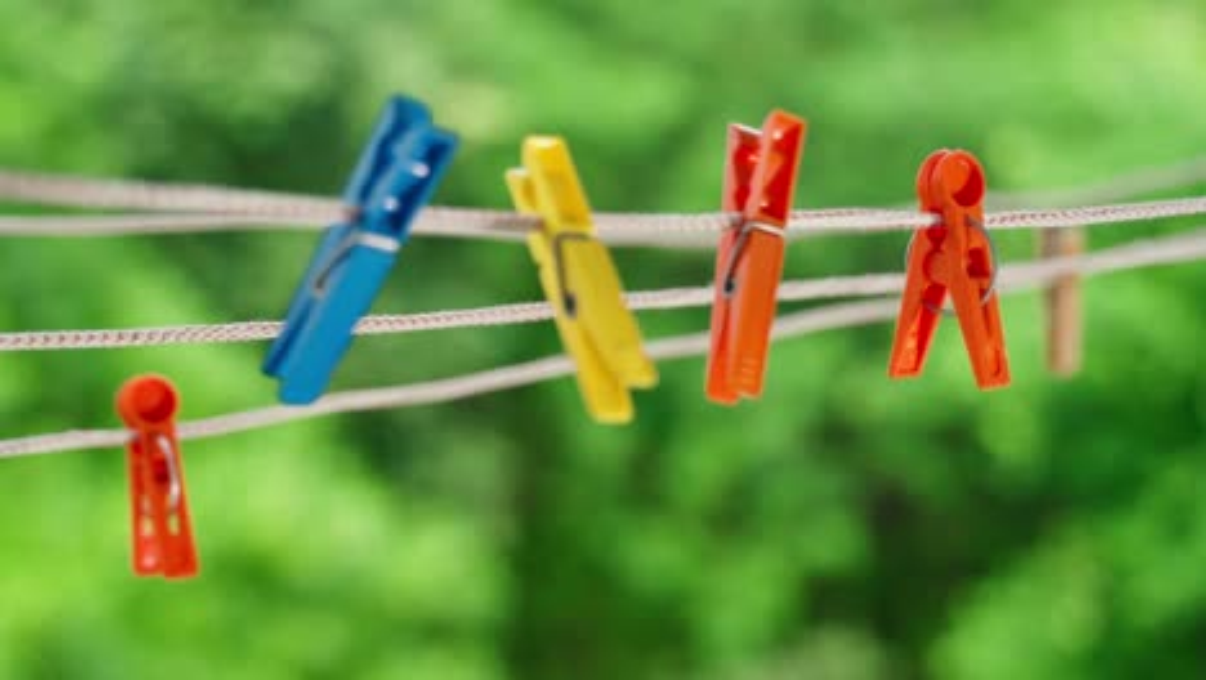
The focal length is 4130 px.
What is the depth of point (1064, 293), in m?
1.594
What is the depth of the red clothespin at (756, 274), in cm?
107.5
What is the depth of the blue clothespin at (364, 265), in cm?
103.2
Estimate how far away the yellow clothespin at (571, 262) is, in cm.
104.3
